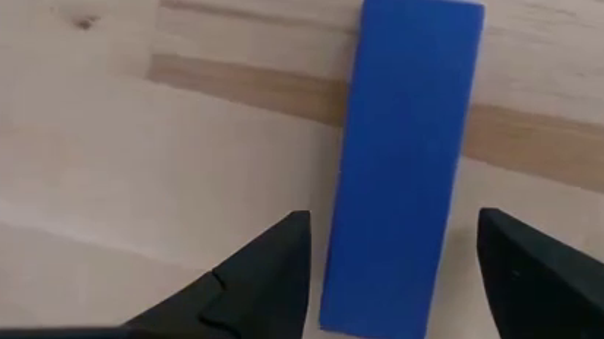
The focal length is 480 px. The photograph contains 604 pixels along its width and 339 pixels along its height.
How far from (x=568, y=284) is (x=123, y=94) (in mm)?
103

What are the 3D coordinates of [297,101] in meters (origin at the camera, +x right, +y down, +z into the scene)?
(-0.001, -0.016, 0.113)

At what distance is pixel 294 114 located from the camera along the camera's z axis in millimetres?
114

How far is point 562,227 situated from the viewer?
0.111m

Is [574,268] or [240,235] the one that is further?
[240,235]

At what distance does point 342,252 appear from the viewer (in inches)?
4.09

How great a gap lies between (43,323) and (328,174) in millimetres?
87

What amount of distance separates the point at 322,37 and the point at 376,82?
22mm

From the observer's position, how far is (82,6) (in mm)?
116

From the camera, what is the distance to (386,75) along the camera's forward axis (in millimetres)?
94

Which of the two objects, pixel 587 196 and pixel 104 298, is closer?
pixel 587 196

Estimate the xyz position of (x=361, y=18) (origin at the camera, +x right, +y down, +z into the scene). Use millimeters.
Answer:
(12, -30, 93)

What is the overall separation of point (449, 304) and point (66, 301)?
0.100 m

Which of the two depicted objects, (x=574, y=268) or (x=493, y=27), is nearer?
(x=574, y=268)

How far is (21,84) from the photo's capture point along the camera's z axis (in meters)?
0.122

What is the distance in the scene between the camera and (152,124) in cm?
12.0

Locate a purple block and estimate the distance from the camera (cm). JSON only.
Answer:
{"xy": [401, 165], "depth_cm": 9.8}

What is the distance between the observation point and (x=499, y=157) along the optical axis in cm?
10.9
